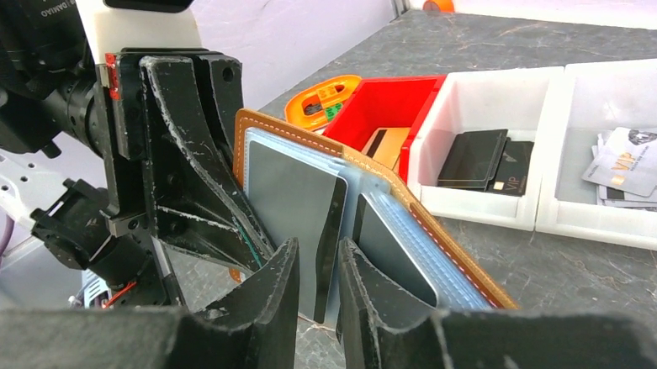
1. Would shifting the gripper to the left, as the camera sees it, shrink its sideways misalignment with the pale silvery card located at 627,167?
no
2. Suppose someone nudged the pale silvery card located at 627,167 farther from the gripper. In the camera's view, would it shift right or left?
right
